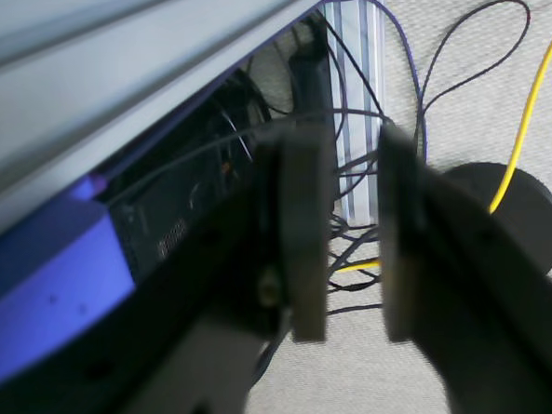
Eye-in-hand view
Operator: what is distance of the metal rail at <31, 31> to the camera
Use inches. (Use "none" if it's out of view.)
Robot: 6.2
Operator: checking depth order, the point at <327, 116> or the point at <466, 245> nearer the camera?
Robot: point at <466, 245>
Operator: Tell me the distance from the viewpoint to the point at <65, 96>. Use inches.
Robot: 6.8
